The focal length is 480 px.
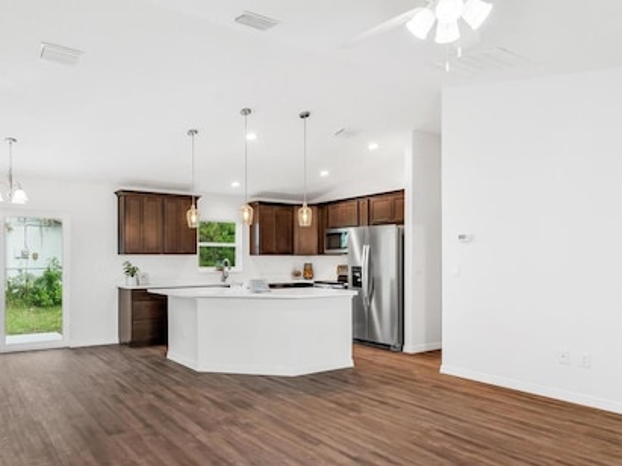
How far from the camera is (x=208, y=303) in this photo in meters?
5.36

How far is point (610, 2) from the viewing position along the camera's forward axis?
3470 millimetres

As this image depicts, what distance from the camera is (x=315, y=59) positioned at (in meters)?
4.53

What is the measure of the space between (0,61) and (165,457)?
3.32 meters

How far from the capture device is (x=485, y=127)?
5146 mm

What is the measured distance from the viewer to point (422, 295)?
267 inches

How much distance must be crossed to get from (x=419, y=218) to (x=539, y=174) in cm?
215

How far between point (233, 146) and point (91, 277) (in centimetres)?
297

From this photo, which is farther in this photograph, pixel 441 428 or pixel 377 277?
pixel 377 277

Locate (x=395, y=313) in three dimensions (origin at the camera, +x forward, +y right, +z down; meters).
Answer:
(6.80, 1.14, 1.13)

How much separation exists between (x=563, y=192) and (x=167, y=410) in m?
3.94

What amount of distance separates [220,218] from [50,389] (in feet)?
14.7

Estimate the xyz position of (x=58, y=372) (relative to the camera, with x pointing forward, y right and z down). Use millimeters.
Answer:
(5076, -2860, 1584)

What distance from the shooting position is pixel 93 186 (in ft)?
23.0

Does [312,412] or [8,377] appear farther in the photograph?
[8,377]

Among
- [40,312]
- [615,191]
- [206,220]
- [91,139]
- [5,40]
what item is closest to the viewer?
[5,40]

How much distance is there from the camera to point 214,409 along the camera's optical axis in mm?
3919

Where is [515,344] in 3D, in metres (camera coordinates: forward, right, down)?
(4.86, 1.94, 1.08)

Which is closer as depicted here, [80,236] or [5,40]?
[5,40]

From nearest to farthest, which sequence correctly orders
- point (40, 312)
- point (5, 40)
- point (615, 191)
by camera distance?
point (5, 40) < point (615, 191) < point (40, 312)

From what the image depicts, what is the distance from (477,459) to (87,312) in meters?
5.77

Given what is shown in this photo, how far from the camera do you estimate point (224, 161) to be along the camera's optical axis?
6862 millimetres

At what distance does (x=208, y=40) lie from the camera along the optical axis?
12.9 feet
